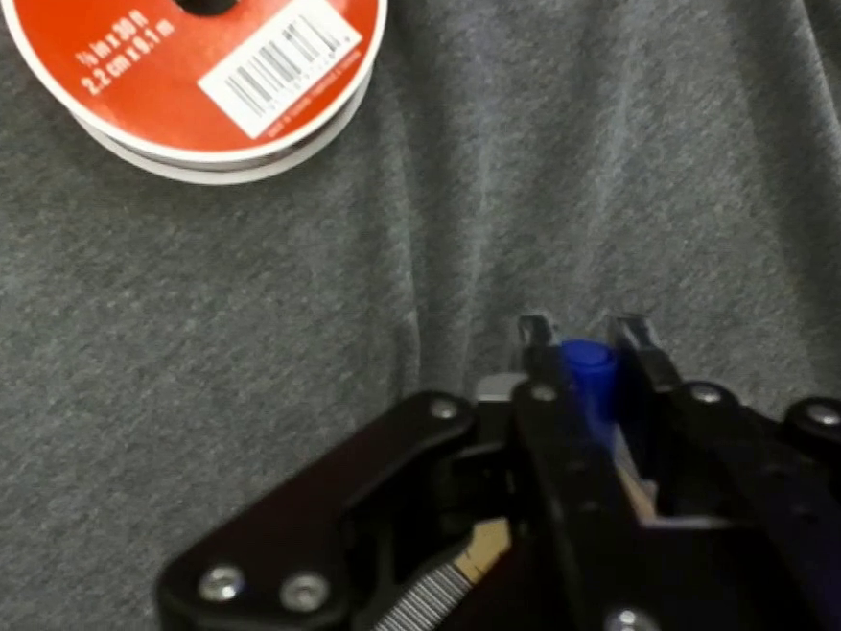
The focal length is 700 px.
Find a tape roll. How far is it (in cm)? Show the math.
Location: (199, 44)
Edges: (27, 62), (373, 62)
Size in pixels = 373 - 27 = 346 px
True size ≈ 8.7 cm
Depth = focal length * true size / size in pixels = 700 * 8.7 / 346 = 17.6 cm
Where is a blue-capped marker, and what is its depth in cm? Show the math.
Location: (588, 356)
Edges: (584, 340), (613, 430)
Size in pixels = sqrt((613 - 584)^2 + (430 - 340)^2) = 95 px
True size ≈ 2.1 cm
Depth = focal length * true size / size in pixels = 700 * 2.1 / 95 = 15.5 cm
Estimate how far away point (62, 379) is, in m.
0.197
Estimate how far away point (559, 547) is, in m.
0.081
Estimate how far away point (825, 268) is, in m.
0.247
